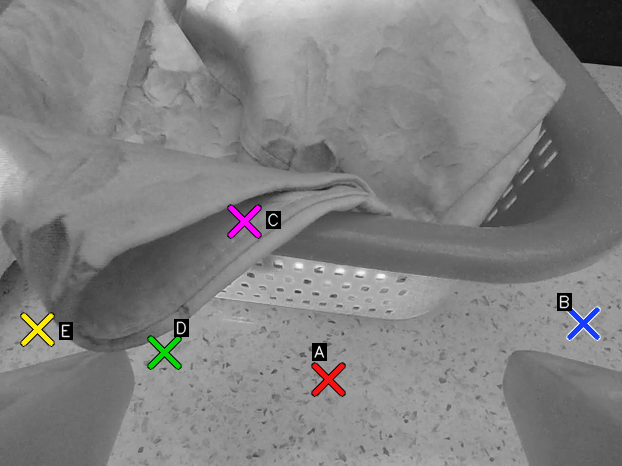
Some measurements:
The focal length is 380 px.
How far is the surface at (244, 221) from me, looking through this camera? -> The estimated depth of the surface at (244, 221) from the camera is 8.9cm.
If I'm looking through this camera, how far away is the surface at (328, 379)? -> From the viewpoint of this photo, the surface at (328, 379) is 16.4cm away.
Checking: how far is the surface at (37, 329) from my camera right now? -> The surface at (37, 329) lies at roughly 17.2cm from the camera.
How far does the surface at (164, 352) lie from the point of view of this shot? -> Along the camera's viewing axis, the surface at (164, 352) is 16.8cm out.
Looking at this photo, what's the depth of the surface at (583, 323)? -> The surface at (583, 323) has a depth from the camera of 18.8cm.
